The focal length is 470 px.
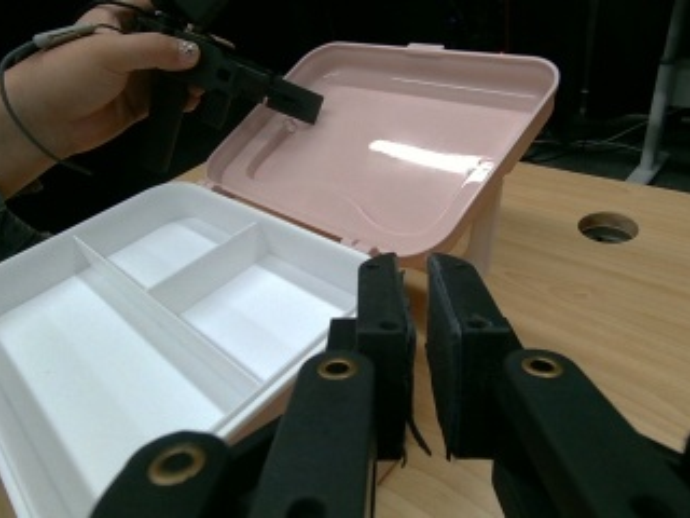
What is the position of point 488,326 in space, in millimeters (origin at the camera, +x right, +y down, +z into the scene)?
(23, 11, 73)

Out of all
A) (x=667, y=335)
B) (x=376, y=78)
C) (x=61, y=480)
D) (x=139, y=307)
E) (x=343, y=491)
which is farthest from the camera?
(x=376, y=78)

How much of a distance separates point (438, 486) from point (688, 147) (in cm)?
198.2

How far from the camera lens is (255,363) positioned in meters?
0.22

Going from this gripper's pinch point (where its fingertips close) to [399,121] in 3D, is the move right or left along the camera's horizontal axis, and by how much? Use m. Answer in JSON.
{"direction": "right", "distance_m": 0.024}

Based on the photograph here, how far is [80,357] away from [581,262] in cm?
36.2

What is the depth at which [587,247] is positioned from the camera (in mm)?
395

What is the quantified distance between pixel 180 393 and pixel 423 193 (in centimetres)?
17.4

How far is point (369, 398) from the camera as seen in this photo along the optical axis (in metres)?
0.06

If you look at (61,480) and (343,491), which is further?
(61,480)

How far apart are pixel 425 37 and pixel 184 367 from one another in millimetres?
1859

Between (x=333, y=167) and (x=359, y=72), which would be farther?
(x=359, y=72)

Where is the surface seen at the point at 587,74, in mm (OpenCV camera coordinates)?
(1021, -776, 1899)

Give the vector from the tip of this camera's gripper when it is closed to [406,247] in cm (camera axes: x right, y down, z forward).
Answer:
(1.8, -1.3, 14.4)

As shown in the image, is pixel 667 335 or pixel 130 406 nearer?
pixel 130 406

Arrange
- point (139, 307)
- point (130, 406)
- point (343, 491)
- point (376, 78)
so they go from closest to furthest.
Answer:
point (343, 491)
point (130, 406)
point (139, 307)
point (376, 78)

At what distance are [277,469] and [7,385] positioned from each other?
0.25 meters

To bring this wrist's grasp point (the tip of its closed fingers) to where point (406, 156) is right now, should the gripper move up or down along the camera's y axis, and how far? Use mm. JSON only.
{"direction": "up", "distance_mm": 75}

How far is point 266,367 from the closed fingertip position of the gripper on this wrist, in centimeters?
12.5

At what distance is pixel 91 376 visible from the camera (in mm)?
236

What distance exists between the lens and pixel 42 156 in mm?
327

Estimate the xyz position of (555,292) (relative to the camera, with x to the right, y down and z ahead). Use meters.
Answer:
(0.166, 0.026, 0.360)

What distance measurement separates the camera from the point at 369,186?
1.010ft

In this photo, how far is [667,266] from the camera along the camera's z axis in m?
0.36

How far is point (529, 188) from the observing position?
0.48 m

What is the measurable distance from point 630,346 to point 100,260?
344 mm

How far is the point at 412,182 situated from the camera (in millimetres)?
296
